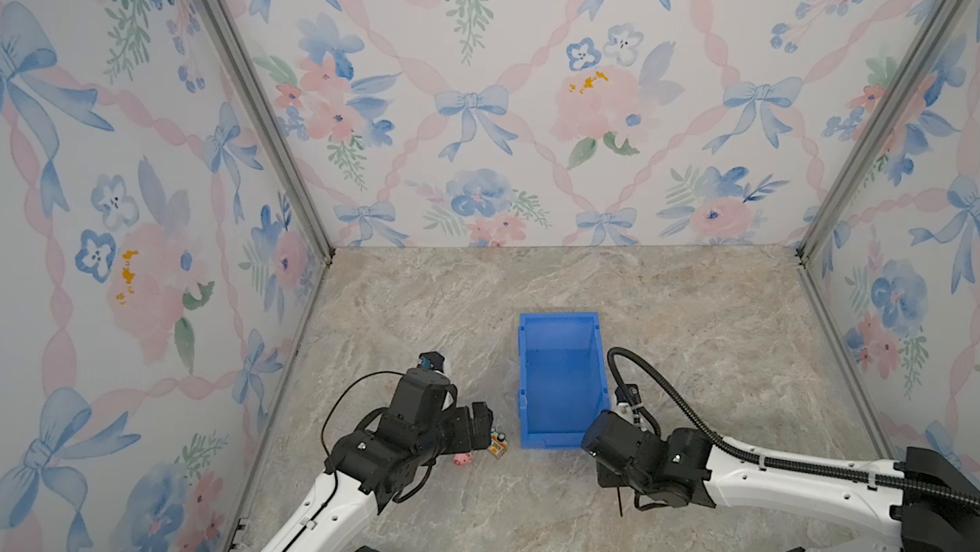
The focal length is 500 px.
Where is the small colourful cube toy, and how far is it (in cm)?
(499, 446), 89.4 cm
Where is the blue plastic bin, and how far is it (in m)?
(561, 357), 1.031 m
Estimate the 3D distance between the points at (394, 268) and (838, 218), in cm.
102.4
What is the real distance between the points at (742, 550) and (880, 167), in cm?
78.2
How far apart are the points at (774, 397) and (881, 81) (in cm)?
61.9
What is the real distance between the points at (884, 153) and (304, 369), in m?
1.239
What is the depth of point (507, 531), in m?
0.828
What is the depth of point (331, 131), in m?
1.015
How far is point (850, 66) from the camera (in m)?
0.909
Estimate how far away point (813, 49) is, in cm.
88.9
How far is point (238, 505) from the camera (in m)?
0.902
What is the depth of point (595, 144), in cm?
104.5
